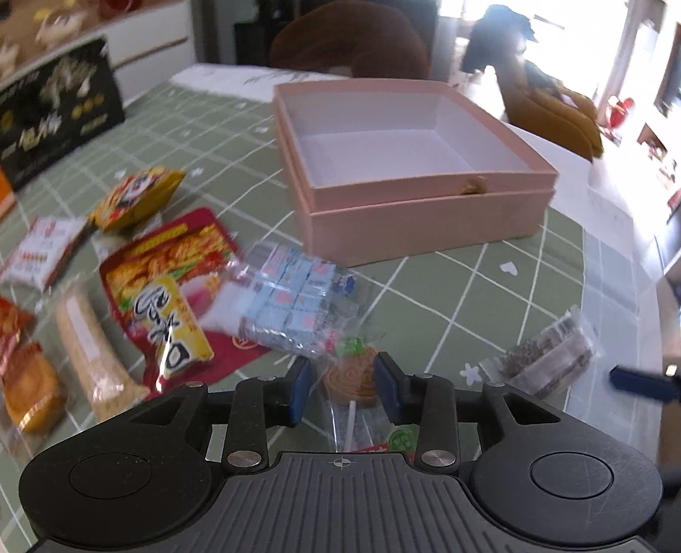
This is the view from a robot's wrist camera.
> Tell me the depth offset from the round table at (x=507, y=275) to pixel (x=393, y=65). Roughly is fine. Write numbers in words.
fifty-six centimetres
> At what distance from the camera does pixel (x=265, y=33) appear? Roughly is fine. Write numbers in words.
one hundred sixty-six centimetres
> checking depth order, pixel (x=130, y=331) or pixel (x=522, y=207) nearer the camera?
pixel (x=130, y=331)
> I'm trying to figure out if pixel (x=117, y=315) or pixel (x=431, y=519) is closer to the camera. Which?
pixel (x=431, y=519)
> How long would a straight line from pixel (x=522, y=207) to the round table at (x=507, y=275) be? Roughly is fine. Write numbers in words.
five centimetres
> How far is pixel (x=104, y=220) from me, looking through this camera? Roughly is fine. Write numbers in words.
twenty-one centimetres
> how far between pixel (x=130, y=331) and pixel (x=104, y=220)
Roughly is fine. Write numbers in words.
ten centimetres
